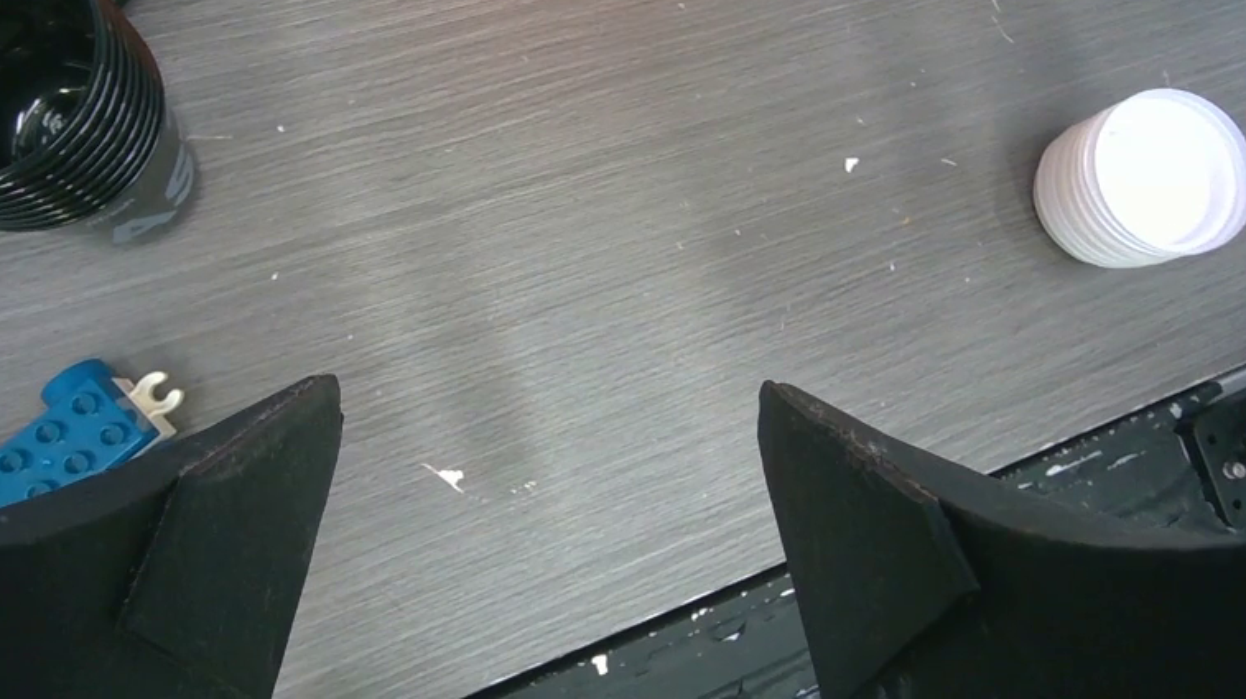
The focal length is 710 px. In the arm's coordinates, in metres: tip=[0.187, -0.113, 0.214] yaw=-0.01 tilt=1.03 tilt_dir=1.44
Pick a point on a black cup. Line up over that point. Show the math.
Black cup: pixel (18, 124)
Where the gripper would land: (470, 404)
Gap right in the picture ≈ -0.188 m
Gap up in the picture ≈ 0.111 m
Picture right, in the arm's axes = (cos(yaw), sin(yaw)) = (cos(-0.01), sin(-0.01)) = (1.000, -0.010)
Picture up, in the arm's axes = (-sin(yaw), cos(yaw)) = (0.010, 1.000)
Move = gap right * picture right + gap up * picture up = -0.188 * (1.000, -0.010) + 0.111 * (0.010, 1.000) = (-0.187, 0.113) m
New position = tip + move = (0.187, -0.113) + (-0.187, 0.113) = (0.000, 0.000) m
Distance to move = sqrt((-0.187)^2 + 0.113^2) = 0.218 m
Lined up before moving (within 0.02 m)? 0.218 >= 0.02, so no
